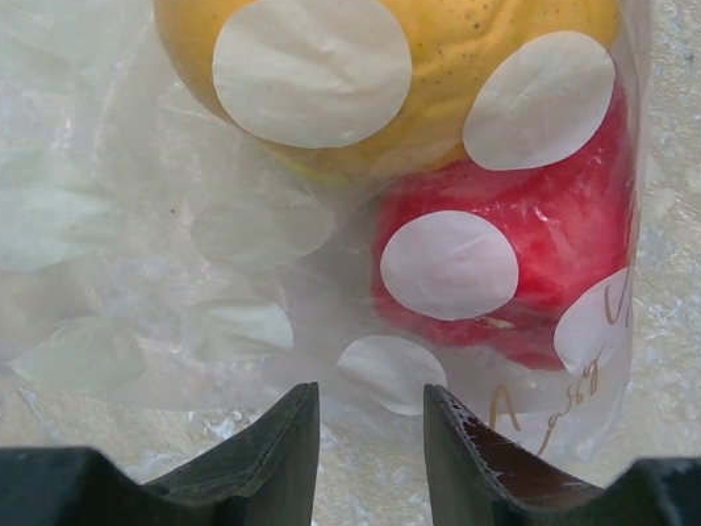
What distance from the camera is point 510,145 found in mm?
105

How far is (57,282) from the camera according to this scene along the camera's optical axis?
200 mm

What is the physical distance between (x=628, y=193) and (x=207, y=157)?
0.444 feet

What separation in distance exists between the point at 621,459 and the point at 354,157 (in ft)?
0.54

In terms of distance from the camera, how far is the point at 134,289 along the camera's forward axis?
0.20 m

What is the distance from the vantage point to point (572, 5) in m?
0.09

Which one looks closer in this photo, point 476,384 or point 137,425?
point 476,384

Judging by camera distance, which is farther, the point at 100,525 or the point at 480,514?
the point at 480,514

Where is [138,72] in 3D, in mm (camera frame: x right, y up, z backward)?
(-72, 65, -196)

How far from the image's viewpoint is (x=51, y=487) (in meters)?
0.04

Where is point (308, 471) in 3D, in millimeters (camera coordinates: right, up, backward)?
(-9, -47, -132)

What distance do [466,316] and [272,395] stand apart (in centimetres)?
9.6

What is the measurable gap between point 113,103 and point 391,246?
0.13 metres

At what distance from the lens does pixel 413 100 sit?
0.302 ft

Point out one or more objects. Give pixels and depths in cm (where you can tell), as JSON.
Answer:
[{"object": "zip-top bag", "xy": [75, 217]}, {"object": "yellow fruit", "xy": [389, 5], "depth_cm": 8.3}]

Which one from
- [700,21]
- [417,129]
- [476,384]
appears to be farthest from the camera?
[700,21]

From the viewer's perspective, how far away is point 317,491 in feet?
0.66

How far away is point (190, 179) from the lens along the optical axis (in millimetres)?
197
